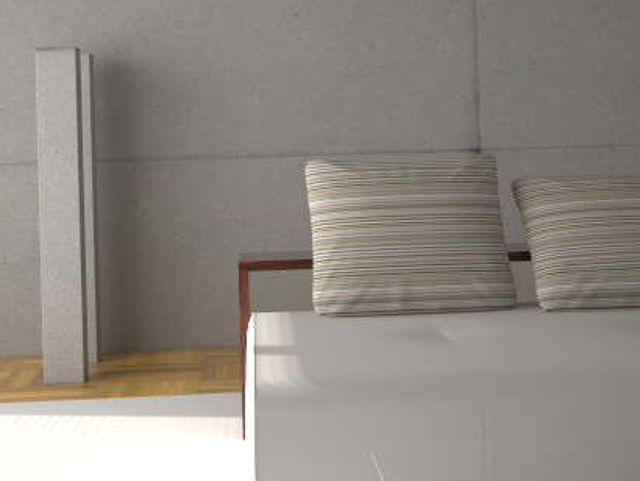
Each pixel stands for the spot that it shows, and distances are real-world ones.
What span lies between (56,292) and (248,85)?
173 centimetres

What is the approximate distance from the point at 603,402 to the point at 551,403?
15 cm

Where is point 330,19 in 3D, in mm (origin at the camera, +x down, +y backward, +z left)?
(-1281, -7928, -58)

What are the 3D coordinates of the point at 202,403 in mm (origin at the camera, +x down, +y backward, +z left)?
(739, -6440, 537)

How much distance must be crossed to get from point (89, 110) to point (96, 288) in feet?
3.20

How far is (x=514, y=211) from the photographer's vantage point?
8074mm

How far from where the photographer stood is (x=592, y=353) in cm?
433

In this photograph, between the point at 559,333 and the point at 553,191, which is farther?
the point at 553,191

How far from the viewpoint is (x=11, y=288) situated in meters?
7.96

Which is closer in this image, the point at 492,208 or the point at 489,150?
the point at 492,208

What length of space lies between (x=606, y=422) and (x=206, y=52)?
4394 millimetres

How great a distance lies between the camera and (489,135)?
802 cm

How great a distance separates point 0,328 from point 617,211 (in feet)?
13.0

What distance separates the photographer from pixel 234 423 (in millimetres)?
5979

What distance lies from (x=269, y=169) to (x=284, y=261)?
7.92 ft

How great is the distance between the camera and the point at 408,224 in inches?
213

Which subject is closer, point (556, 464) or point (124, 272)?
point (556, 464)

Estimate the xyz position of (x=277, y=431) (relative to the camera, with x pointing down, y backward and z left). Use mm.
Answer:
(546, -4056, 122)

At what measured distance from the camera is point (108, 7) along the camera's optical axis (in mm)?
7857

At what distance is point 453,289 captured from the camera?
5324 mm

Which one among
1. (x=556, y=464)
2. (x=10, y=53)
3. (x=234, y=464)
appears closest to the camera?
(x=556, y=464)

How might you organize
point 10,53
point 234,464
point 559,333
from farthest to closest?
point 10,53 → point 234,464 → point 559,333

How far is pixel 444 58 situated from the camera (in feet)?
26.2
